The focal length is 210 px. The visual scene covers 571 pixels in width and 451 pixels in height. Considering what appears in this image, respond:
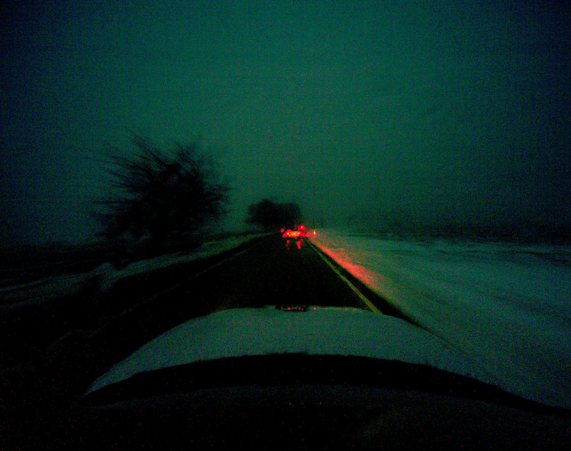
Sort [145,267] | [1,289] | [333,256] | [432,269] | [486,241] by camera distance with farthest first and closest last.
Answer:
[486,241] → [333,256] → [145,267] → [432,269] → [1,289]

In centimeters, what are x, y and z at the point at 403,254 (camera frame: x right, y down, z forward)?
(597, 155, 1121)

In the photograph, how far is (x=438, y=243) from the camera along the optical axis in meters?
16.7

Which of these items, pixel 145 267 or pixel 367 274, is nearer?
pixel 367 274

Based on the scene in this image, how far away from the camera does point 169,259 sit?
9.98m

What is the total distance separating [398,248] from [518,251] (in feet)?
18.9

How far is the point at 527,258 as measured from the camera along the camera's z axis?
31.5 feet

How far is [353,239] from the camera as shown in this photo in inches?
908

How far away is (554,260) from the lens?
29.4 ft

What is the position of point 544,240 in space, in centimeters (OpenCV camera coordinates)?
(2015, 129, 1686)

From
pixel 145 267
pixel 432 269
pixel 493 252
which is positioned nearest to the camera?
pixel 432 269

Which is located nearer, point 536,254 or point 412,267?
point 412,267

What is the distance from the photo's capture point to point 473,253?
1100 cm

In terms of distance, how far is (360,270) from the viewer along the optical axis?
658cm

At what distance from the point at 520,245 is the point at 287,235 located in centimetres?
1842

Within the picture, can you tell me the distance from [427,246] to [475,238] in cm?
953

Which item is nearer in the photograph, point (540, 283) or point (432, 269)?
point (540, 283)

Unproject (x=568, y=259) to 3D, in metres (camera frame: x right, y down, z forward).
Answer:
(12.16, 1.50, 9.31)

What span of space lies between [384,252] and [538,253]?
24.2 ft

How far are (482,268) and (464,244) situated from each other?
390 inches

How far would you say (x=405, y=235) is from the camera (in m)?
25.0

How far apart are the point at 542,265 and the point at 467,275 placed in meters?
4.17

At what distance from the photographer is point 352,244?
53.7 feet
